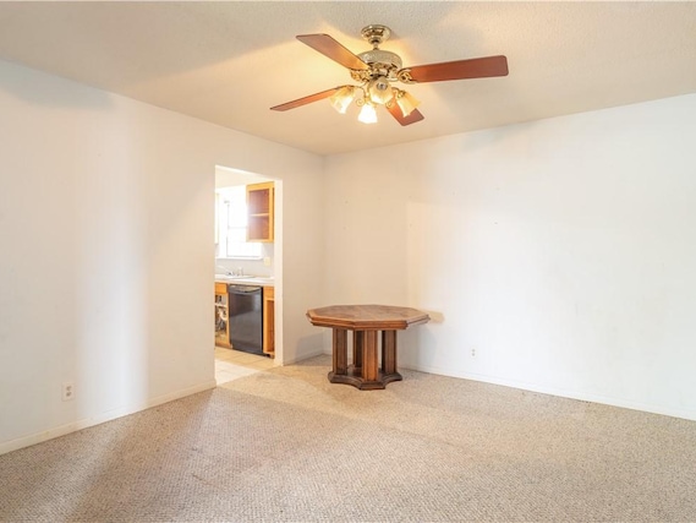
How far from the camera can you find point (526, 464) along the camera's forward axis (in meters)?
2.40

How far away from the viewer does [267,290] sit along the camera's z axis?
4659 mm

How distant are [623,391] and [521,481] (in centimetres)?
165

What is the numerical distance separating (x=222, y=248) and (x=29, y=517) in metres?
4.40

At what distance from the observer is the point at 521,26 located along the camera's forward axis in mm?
2114

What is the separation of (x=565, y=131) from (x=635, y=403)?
2.18 meters

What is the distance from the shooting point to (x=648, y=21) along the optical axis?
6.89 ft

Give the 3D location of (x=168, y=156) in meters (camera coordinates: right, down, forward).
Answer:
(-1.42, -0.83, 3.28)

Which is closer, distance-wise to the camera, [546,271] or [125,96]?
[125,96]

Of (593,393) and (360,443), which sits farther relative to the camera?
(593,393)

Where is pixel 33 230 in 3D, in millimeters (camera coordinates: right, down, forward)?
(-1936, -188, 2528)

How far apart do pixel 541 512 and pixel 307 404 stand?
69.6 inches

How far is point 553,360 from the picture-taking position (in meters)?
3.60

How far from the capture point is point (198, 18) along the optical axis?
6.56 feet

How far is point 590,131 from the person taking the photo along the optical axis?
11.2 ft

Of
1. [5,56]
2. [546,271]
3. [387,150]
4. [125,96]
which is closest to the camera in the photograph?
[5,56]

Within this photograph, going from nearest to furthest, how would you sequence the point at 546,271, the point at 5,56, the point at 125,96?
the point at 5,56 < the point at 125,96 < the point at 546,271

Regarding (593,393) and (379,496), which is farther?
(593,393)

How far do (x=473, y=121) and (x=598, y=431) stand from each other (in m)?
2.51

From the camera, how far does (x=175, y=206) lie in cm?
334

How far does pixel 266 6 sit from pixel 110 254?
1.97 meters

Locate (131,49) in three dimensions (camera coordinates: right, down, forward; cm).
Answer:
(-119, -116, 228)

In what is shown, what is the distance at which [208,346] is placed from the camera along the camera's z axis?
3594 mm
